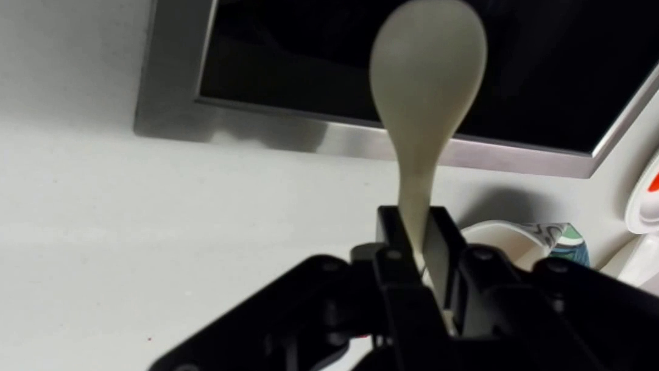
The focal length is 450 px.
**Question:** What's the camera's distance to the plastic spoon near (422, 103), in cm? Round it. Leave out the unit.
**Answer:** 15

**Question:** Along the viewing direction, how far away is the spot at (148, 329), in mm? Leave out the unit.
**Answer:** 215

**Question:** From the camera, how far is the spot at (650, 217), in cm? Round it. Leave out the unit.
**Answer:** 37

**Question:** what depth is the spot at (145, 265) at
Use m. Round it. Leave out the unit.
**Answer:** 0.19

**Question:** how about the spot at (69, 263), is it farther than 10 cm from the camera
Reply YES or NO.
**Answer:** YES.

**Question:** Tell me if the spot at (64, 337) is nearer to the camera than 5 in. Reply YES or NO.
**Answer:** NO.

